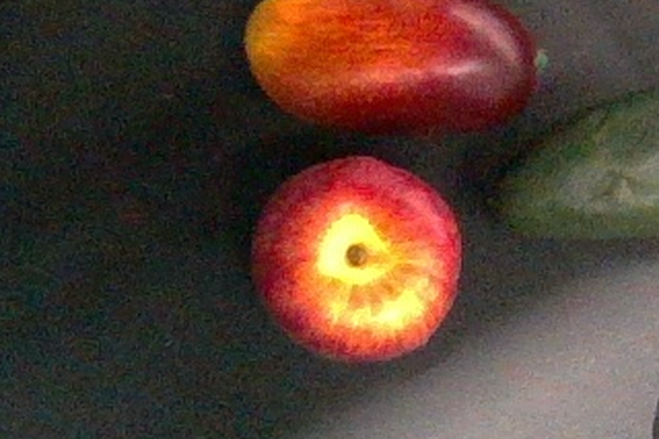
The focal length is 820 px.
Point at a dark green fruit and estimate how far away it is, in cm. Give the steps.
Location: (631, 163)
Edges: (624, 96), (629, 240)
Apparent size = sqrt((629 - 624)^2 + (240 - 96)^2) = 144 px
Physical size: about 5.5 cm
Depth = focal length * physical size / apparent size = 820 * 5.5 / 144 = 31.3 cm
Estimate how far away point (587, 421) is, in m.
0.322
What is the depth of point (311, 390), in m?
0.345
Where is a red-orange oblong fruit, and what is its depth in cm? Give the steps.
Location: (394, 52)
Edges: (246, 55), (536, 55)
Apparent size = 536 - 246 = 290 px
Physical size: about 12.4 cm
Depth = focal length * physical size / apparent size = 820 * 12.4 / 290 = 35.1 cm
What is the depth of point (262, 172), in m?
0.376
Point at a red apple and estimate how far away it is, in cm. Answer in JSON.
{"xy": [357, 256], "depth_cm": 28.8}
